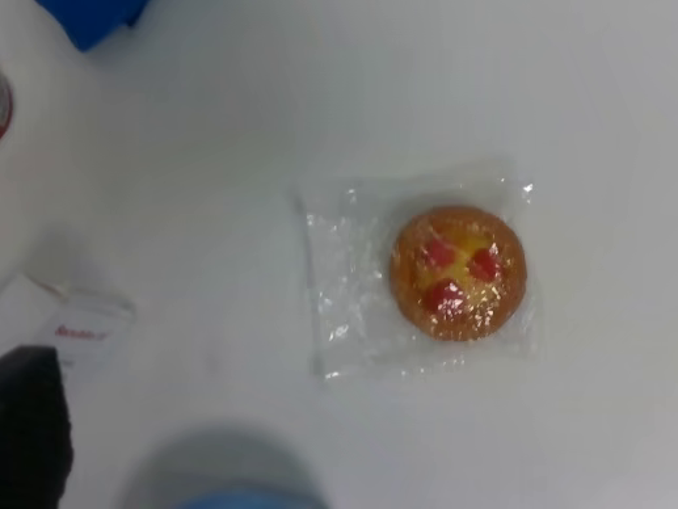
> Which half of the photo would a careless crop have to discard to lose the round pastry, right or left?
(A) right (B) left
(A)
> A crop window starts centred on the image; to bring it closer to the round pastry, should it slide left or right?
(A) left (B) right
(B)
